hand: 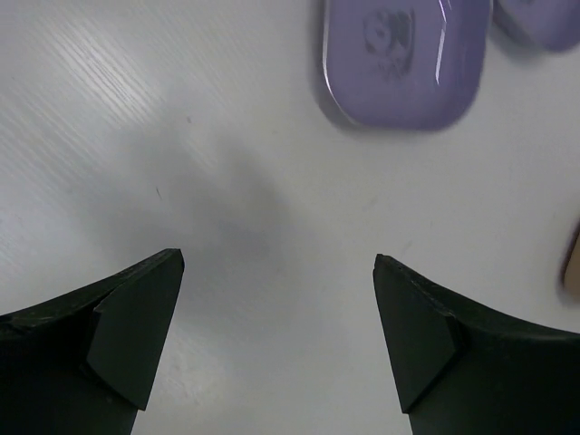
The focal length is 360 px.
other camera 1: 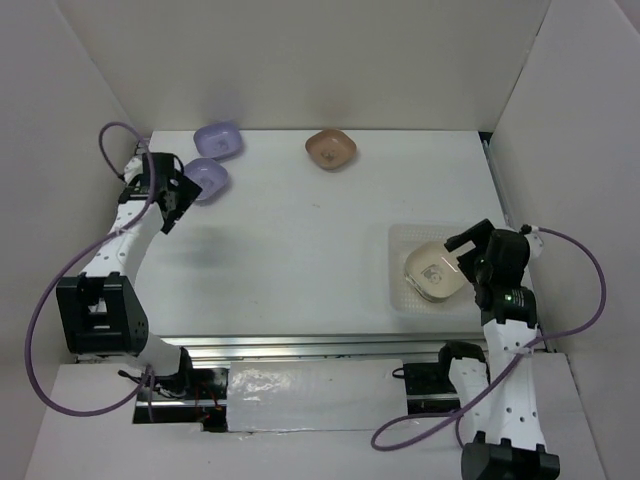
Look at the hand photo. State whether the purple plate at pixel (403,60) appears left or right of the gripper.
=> right
